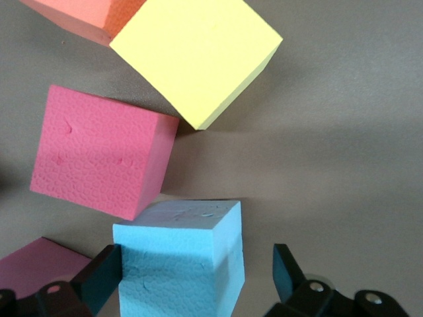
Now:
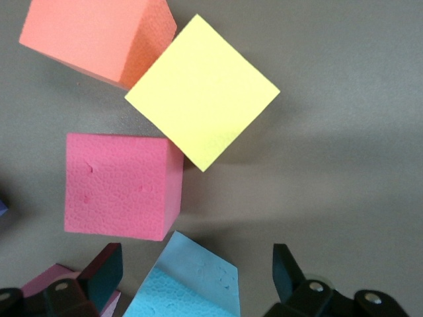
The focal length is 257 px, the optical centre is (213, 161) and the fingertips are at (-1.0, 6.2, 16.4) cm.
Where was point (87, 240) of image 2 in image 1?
[70, 211]
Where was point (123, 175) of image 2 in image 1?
[104, 143]
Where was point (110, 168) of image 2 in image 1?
[91, 133]
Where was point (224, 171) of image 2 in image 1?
[218, 139]
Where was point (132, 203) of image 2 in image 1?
[108, 174]
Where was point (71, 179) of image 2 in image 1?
[46, 135]
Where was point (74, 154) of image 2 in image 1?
[54, 109]
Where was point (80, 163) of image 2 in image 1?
[60, 120]
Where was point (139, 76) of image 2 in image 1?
[127, 22]
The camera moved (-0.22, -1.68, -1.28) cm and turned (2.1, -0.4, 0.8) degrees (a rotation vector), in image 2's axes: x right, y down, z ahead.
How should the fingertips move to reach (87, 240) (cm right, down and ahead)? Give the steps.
Same point in image 1: (70, 211)
Lens distortion: small, but the parallax is too slight for a reliable depth
Depth by eye ≈ 21.3 cm
Right of the camera ≈ -10.6 cm
Down from the camera ≈ 6.7 cm
Offset = (right, down, depth) − fingertips = (-10.6, 6.7, 21.3) − (-1.0, 6.2, 16.4) = (-9.6, 0.5, 4.9) cm
Between the fingers? no
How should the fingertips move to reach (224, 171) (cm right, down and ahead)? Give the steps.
Same point in image 1: (218, 139)
Lens distortion: small
With the camera's turn undone = (218, 139) rotated by (-2.1, 0.4, -0.8) degrees = (220, 148)
Parallax in y = 148 − 171 = -23 px
Pixels from centre = 148 − 161 = -13 px
Depth = (focal length × move down − pixels from centre × move ahead) / parallax = (257 × (-1.68) − (-13) × (-1.28)) / (-23) = (-431.76 − 16.64) / (-23) = -448.4 / (-23) = 19.5 cm
Right of the camera = (x − centre x) × depth / focal length = (224 − 213) × 19.5 / 257 = 0.8 cm
Down from the camera = (y − centre y) × depth / focal length = (171 − 161) × 19.5 / 257 = 0.8 cm
Offset = (right, down, depth) − fingertips = (0.8, 0.8, 19.5) − (-1.0, 6.2, 16.4) = (1.8, -5.4, 3.1) cm
Between the fingers? no
